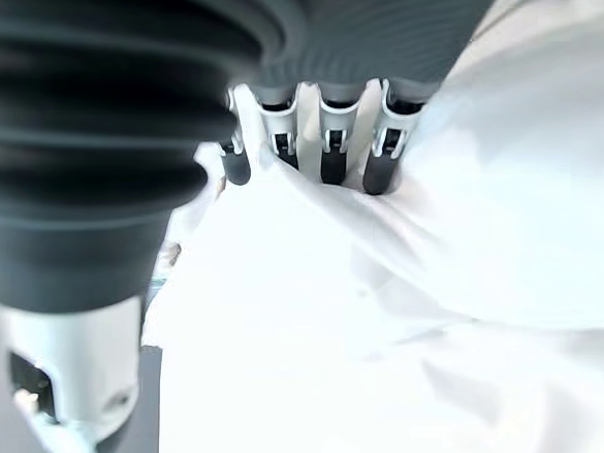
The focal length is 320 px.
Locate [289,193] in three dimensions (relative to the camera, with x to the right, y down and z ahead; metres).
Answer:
(-0.006, -0.015, 0.145)

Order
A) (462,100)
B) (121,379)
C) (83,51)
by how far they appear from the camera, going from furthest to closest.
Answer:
(462,100)
(121,379)
(83,51)

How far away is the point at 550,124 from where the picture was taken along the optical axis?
0.315ft

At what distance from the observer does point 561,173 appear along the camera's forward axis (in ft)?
0.309

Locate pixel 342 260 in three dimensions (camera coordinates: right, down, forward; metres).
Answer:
(0.019, 0.016, 0.150)

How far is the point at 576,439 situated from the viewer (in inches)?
4.51

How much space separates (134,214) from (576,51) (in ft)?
0.417

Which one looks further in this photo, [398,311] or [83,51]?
[398,311]

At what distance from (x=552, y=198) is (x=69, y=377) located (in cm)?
12.6

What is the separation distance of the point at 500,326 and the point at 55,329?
0.475 ft

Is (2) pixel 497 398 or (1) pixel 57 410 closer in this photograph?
(1) pixel 57 410

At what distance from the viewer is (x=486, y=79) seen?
107 millimetres

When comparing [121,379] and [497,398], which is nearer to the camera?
[121,379]

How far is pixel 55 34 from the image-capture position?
36 millimetres

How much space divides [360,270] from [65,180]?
12.3 cm

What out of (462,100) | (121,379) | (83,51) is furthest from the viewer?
(462,100)

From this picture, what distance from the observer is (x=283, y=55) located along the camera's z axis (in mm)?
69

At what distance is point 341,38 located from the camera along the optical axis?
6.5cm

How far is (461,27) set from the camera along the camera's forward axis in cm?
6.4

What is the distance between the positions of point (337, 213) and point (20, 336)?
0.334ft

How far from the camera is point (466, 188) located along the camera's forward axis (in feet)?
0.370

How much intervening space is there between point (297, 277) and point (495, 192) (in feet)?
0.323

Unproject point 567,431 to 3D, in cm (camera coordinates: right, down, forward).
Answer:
(9.5, 7.4, 11.6)
